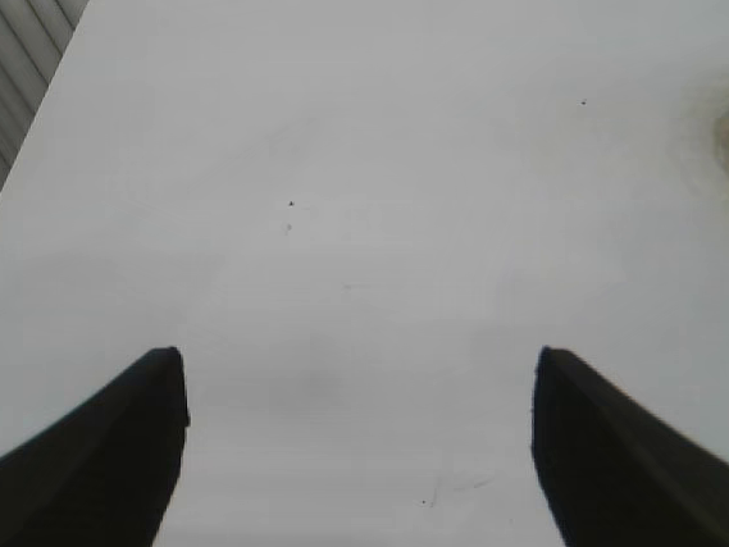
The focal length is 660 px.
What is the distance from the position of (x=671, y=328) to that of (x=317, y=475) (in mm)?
213

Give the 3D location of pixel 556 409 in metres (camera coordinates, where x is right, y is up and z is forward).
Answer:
(0.032, -0.023, 0.112)

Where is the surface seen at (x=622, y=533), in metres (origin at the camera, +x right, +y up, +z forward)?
(0.034, -0.034, 0.090)

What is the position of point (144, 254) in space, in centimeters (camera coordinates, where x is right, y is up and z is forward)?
(-14.0, 1.2, 42.2)

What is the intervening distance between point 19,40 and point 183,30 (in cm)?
29.2

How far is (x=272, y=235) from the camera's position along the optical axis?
16.79 inches

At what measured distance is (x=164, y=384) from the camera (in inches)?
4.36

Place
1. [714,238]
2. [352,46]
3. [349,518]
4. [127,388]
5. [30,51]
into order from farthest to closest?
1. [30,51]
2. [352,46]
3. [714,238]
4. [349,518]
5. [127,388]

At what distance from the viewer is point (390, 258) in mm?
413

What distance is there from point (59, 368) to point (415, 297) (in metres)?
0.21

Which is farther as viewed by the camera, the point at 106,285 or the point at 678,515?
the point at 106,285

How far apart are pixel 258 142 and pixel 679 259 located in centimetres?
28.7

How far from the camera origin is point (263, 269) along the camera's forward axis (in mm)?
412

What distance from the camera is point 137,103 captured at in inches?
19.57

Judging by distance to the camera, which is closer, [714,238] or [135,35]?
[714,238]

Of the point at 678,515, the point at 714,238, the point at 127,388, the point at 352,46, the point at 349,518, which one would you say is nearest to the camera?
the point at 678,515

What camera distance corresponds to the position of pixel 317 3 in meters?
0.55

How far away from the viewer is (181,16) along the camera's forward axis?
0.55 m

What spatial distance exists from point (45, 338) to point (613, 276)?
1.109 ft

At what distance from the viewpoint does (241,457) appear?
351 mm

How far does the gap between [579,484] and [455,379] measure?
0.27 metres

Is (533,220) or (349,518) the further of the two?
(533,220)

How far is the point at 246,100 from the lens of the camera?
1.622 ft
